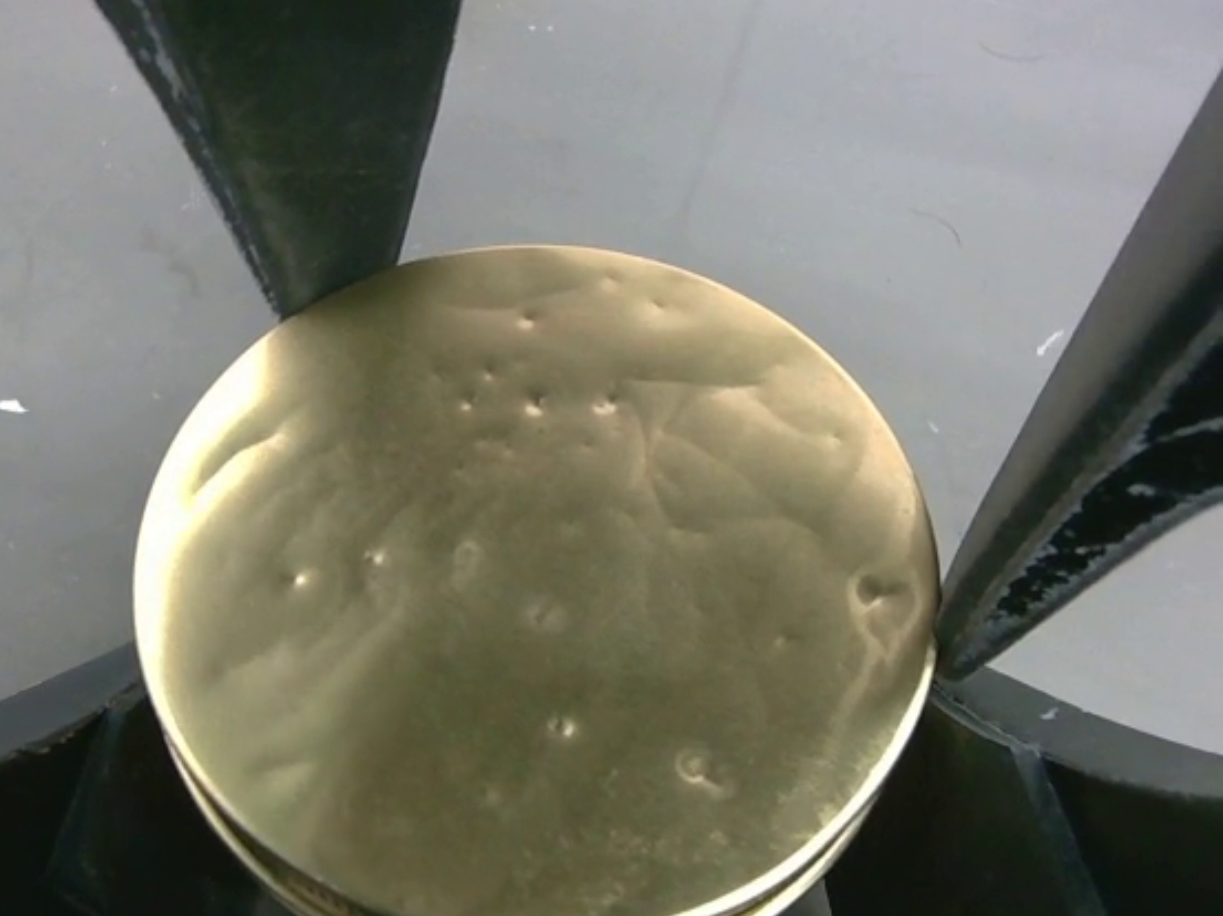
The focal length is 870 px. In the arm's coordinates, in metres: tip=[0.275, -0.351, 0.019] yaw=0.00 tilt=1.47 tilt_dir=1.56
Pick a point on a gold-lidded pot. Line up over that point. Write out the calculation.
Gold-lidded pot: pixel (538, 565)
Spot straight below the gripper: (531, 590)
Gap right in the picture ~ -0.001 m
Gap up in the picture ~ -0.028 m, after correcting for the viewing angle (in raw pixels, the point is above the landing spot)
Picture right, in the arm's axes = (cos(yaw), sin(yaw)) = (cos(0.00), sin(0.00)) = (1.000, 0.000)
Picture up, in the arm's axes = (-sin(yaw), cos(yaw)) = (0.000, 1.000)
Move = gap right * picture right + gap up * picture up = -0.001 * (1.000, 0.000) + (-0.028) * (0.000, 1.000) = (-0.001, -0.028) m
Target = tip + move = (0.275, -0.351) + (-0.001, -0.028) = (0.274, -0.379) m
Length of the move = sqrt((-0.001)**2 + (-0.028)**2) = 0.028 m
Already lined up (within 0.02 m)? 0.028 >= 0.02, so no
